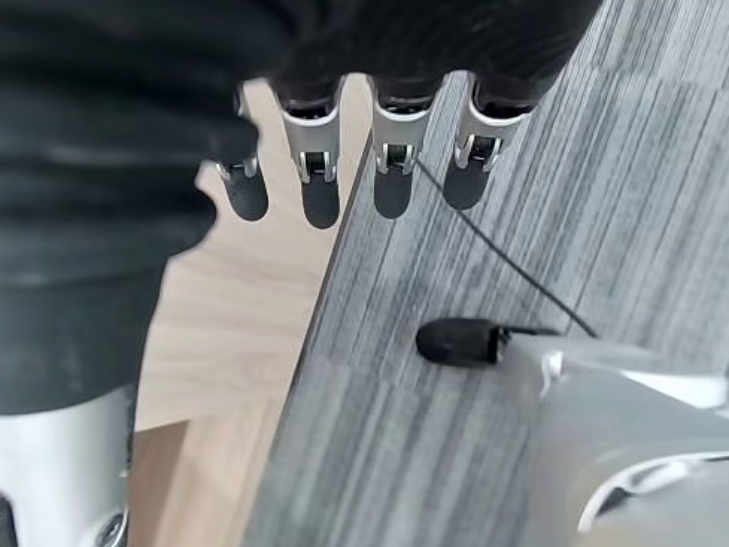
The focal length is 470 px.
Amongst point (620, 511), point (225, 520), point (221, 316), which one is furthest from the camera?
point (225, 520)

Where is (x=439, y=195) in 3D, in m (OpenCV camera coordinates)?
(0.102, -0.107, 0.692)

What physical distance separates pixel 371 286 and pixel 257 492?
366mm

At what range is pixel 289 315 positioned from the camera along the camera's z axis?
589 millimetres

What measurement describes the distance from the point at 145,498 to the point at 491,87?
2.458 feet

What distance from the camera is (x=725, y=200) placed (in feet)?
2.05

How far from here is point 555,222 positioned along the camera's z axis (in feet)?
2.16

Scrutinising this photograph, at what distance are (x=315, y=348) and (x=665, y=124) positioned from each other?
1.742 feet

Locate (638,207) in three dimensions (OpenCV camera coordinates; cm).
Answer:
(33.6, -7.8, 64.2)

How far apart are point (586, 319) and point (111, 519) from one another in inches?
25.71

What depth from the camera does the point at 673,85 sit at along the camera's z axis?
0.65m

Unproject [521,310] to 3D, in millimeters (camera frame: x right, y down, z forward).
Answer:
(205, 51, 654)

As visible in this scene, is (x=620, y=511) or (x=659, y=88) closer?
(x=620, y=511)

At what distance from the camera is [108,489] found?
6.7 cm

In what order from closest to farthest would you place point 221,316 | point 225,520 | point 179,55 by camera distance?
point 179,55
point 221,316
point 225,520

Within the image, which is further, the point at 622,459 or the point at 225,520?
the point at 225,520

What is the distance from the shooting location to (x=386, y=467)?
66.0 cm

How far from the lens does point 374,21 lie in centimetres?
7.3

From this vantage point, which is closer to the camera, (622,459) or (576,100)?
(622,459)

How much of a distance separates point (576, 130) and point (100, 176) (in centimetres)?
70.5

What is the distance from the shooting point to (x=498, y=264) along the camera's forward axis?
666 mm

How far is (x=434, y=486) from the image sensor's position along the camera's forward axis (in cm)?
64.6
